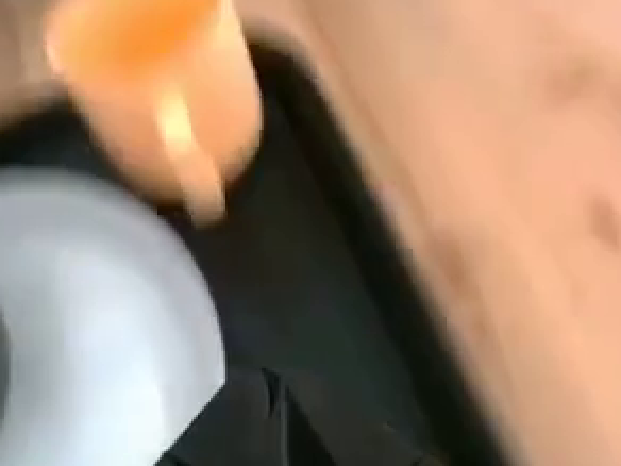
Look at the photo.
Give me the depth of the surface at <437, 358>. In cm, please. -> Estimated at 28.7 cm.
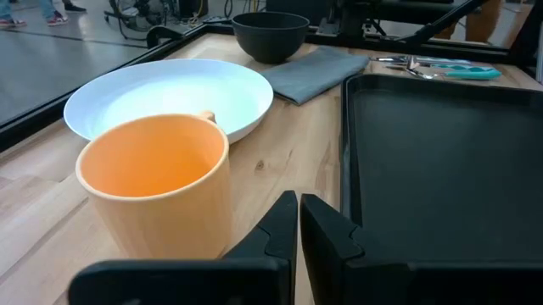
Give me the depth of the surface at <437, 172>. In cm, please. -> Estimated at 28.6 cm.
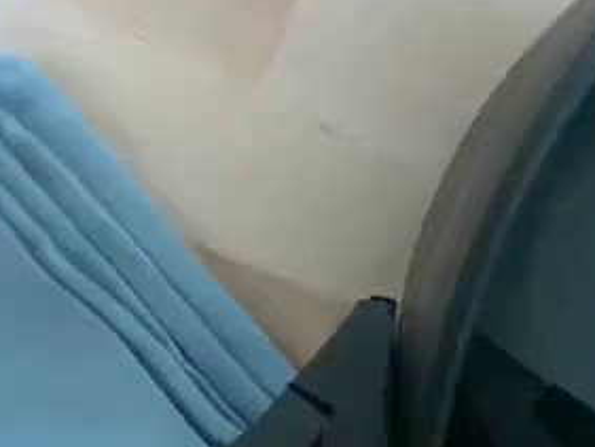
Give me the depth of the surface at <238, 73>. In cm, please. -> Estimated at 13.0 cm.
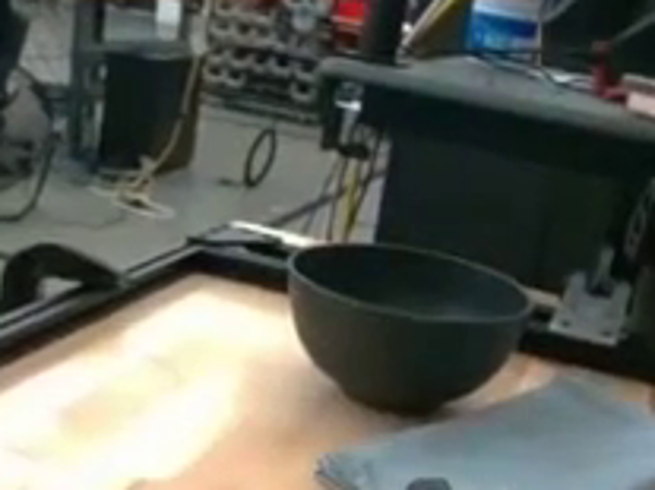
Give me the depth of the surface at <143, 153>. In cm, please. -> Estimated at 436.4 cm.
